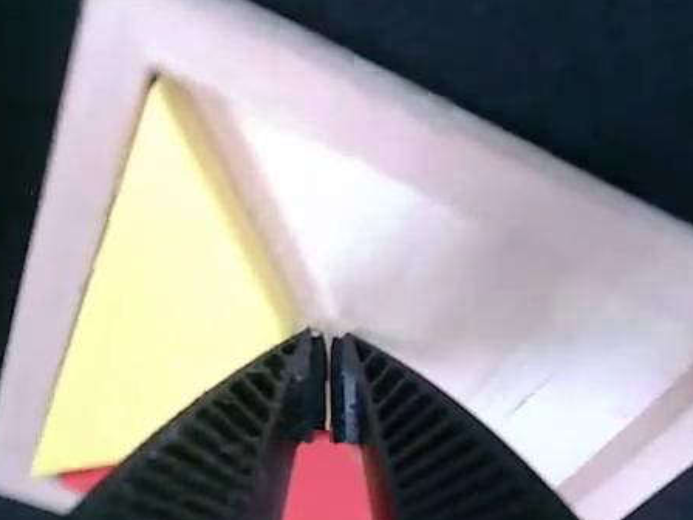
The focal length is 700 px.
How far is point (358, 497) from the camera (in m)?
0.15
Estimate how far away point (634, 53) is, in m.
0.10
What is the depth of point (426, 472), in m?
0.09
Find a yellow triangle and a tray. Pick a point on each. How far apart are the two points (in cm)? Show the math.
Yellow triangle: pixel (164, 293), depth ≈ 12.4 cm
Tray: pixel (426, 101), depth ≈ 10.4 cm
Gap in the image plane ≈ 5.3 cm
Depth gap = 12.4 - 10.4 = 2.0 cm
Total distance = sqrt(gap in the image plane^2 + depth gap^2) = sqrt(5.3^2 + 2.0^2) = 5.7 cm
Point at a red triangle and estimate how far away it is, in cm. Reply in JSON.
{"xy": [325, 509], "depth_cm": 15.4}
